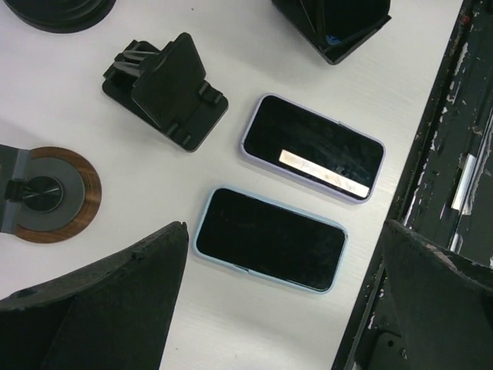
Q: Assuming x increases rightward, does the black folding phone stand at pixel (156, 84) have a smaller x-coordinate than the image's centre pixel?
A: yes
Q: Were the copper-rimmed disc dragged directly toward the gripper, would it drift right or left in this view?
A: right
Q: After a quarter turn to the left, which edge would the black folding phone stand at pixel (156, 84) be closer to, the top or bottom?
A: bottom
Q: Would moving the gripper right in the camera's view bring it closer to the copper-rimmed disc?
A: no
